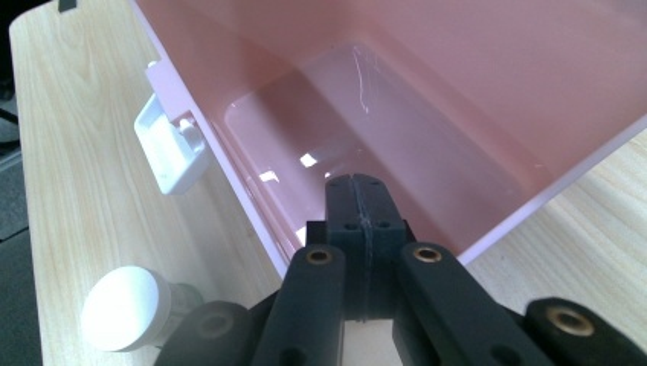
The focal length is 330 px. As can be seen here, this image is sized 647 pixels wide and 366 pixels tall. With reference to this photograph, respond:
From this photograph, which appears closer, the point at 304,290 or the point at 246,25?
the point at 304,290

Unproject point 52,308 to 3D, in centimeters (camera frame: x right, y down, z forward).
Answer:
(-18.4, 8.6, 22.4)

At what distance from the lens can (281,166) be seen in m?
0.248

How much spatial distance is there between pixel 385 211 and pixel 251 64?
218mm

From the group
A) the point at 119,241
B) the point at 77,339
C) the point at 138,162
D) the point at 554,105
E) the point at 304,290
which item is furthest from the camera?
the point at 138,162

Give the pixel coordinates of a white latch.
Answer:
[170, 145]

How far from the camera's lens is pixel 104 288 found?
0.169m

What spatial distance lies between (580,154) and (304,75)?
0.204 meters

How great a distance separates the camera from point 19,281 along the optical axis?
31.3 cm

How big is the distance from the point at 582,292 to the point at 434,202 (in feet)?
0.312

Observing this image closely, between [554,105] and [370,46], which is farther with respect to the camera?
[370,46]

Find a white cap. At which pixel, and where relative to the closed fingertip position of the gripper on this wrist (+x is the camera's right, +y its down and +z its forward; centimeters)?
[125,308], offset (-10.6, 5.6, 5.0)

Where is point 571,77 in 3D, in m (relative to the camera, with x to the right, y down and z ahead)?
(0.124, -0.053, 0.164)

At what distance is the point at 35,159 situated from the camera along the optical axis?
0.288 meters

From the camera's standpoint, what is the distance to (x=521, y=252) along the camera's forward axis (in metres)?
0.202

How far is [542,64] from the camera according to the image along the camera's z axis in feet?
0.575

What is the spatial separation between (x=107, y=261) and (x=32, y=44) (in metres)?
0.299

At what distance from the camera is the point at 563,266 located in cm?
19.6

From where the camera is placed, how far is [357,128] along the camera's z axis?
0.255m
